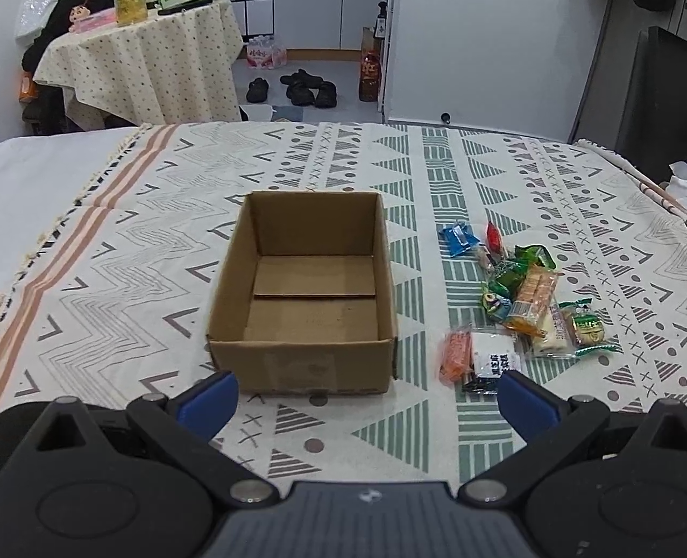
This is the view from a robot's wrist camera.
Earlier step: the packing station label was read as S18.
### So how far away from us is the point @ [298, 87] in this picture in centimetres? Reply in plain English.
194.1 cm or so.

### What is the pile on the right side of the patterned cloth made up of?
It is a pile of small packaged items in colourful and clear wrappers.

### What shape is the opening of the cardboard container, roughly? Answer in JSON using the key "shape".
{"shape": "rectangular"}

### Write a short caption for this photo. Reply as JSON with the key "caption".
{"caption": "A robot gripper facing an open cardboard box and a pile of small packets on a patterned cloth"}

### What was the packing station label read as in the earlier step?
The packing station label was read as S18.

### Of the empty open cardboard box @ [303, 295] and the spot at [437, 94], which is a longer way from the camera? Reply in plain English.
Looks like the spot at [437, 94].

